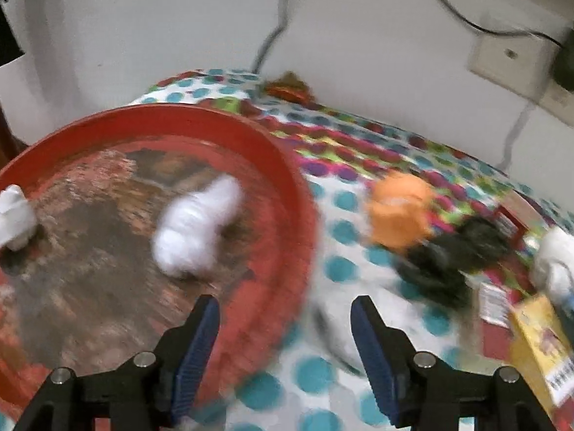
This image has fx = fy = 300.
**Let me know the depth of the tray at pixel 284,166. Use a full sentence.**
The tray at pixel 284,166 appears at a camera distance of 24.5 cm.

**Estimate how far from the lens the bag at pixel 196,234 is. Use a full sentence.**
By my estimate, the bag at pixel 196,234 is 19.0 cm from the camera.

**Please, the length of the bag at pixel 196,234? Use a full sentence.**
A ruler laid along the bag at pixel 196,234 would read about 7.9 cm.

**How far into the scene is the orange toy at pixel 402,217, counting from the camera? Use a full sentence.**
The depth of the orange toy at pixel 402,217 is 20.2 cm.

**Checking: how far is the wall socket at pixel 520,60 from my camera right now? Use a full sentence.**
The distance between the camera and the wall socket at pixel 520,60 comes out to 23.2 cm.

